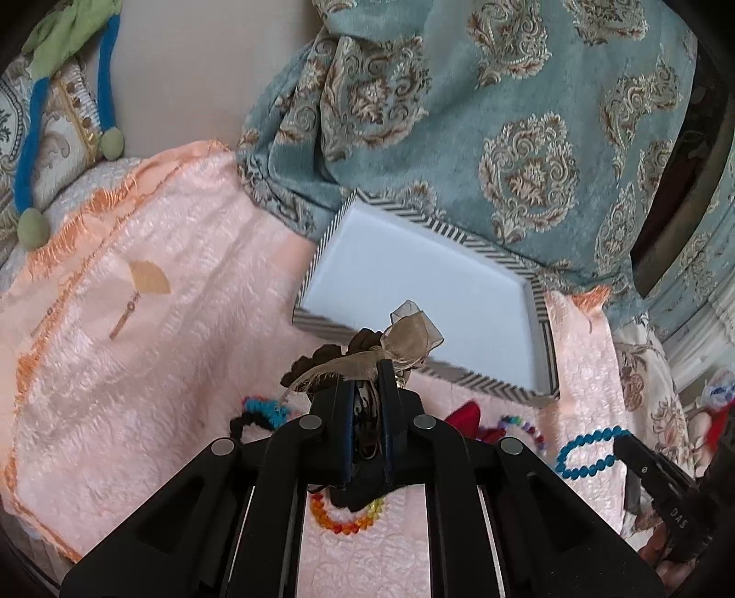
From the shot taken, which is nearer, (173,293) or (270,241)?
(173,293)

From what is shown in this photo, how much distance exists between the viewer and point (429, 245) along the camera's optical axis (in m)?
0.41

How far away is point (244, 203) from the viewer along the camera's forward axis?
0.36 m

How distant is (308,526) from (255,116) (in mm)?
480

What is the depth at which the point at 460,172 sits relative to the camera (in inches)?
15.70

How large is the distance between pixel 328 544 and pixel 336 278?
0.27 metres

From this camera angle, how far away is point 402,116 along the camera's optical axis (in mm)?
344

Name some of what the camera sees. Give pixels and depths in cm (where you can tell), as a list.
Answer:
- dark brown scrunchie (322,359)
- peach quilted cloth (152,368): 18.7 cm
- bright blue bead bracelet (588,451)
- shallow tray (427,295): 35.2 cm
- tan leopard-print bow (404,341)

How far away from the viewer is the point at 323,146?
36.9 cm

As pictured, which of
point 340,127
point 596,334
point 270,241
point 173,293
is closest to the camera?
point 173,293

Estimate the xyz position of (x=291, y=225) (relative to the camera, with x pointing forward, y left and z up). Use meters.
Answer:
(0.355, 0.094, 0.100)

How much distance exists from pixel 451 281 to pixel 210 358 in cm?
31.5

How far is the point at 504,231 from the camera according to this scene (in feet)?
1.44

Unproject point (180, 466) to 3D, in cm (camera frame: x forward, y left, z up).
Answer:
(15.1, 13.6, -12.2)

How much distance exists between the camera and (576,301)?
48.0 centimetres

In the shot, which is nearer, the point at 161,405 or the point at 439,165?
the point at 161,405

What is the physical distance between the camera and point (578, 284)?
49.3 cm

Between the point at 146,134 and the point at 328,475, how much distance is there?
2.229 ft
